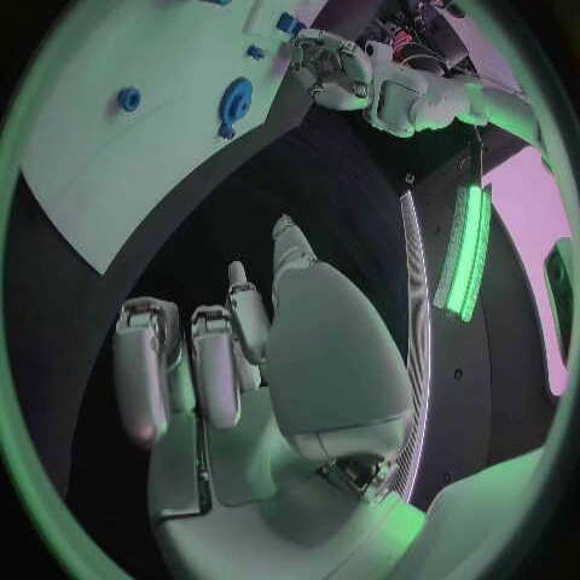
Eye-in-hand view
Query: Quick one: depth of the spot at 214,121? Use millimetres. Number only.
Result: 171
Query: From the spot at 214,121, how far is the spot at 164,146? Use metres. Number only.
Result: 0.084
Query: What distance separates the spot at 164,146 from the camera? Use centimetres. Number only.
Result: 12.5
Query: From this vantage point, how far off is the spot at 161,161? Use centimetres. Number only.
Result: 13.4
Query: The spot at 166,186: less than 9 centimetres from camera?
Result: No.
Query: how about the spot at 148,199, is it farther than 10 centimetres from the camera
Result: Yes.
